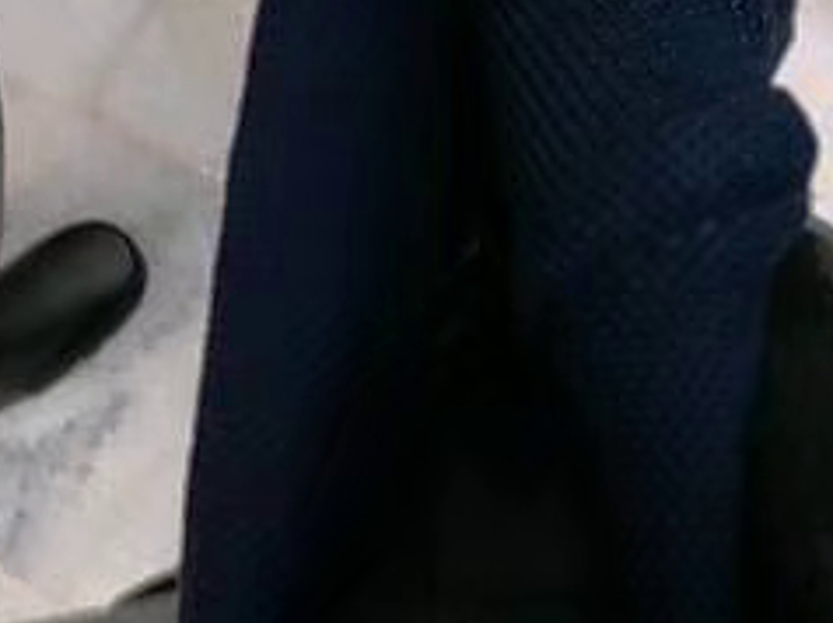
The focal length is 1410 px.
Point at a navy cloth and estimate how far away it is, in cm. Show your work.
Location: (547, 47)
Endpoints: (230, 183), (773, 267)
Size in pixels = sqrt((773 - 230)^2 + (267 - 183)^2) = 549 px
Actual size: about 2.8 cm
Depth = focal length * actual size / size in pixels = 1410 * 2.8 / 549 = 7.2 cm
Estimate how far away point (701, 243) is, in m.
0.064
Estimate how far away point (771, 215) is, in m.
0.067
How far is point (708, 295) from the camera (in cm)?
6.3
